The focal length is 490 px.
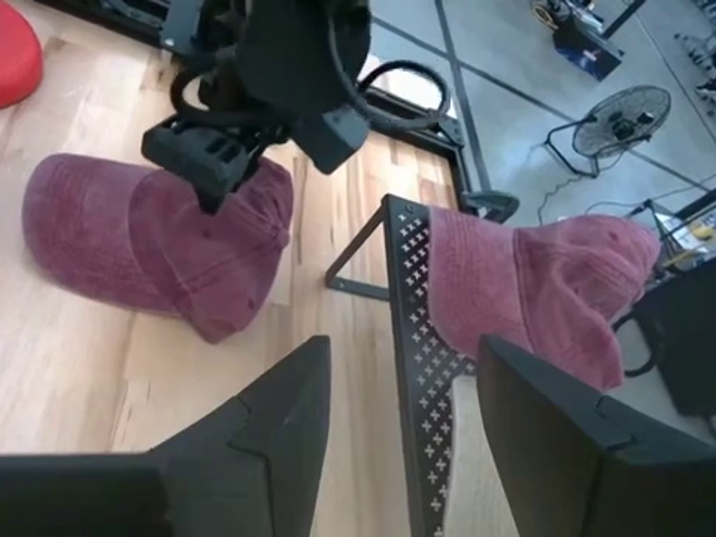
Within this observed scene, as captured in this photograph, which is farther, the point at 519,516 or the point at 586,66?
the point at 586,66

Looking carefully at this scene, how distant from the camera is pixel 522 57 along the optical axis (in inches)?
138.20

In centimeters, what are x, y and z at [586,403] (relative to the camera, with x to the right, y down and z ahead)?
(3.4, 2.0, 7.2)

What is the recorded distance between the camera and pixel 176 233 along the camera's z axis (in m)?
0.385

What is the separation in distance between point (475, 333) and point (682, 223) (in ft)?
10.504

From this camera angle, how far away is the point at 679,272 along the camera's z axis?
8.170 ft

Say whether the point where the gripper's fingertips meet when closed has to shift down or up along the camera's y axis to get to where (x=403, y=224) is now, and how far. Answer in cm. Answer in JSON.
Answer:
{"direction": "up", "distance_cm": 5.7}

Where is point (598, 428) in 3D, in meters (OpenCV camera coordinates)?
(0.033, 0.022, 0.064)

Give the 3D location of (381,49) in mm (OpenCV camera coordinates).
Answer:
(126, -1176, 2607)

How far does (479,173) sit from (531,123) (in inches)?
34.48

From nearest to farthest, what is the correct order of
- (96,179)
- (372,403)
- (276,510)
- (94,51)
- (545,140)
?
1. (276,510)
2. (96,179)
3. (372,403)
4. (94,51)
5. (545,140)

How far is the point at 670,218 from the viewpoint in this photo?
115.46 inches

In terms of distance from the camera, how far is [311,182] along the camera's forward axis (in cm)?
58.3

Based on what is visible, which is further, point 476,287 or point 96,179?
point 96,179

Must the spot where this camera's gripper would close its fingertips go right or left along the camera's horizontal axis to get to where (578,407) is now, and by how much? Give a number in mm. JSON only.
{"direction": "right", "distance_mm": 21}

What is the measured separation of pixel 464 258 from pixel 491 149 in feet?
8.050

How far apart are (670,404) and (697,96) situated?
453.2 cm

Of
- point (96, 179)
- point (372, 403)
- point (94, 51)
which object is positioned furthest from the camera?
point (94, 51)

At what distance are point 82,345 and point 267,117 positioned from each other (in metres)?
0.227

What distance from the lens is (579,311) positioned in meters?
0.366

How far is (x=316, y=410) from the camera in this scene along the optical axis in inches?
3.26

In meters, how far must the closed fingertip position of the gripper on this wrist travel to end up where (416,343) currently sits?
0.249

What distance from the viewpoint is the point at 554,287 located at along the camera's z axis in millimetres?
359

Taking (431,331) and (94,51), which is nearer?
(431,331)

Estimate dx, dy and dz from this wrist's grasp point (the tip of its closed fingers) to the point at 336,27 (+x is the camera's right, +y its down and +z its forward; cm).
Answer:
(-2.2, -13.3, 11.8)

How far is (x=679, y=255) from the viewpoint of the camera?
2.696 m

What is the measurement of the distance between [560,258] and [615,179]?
10.860 feet
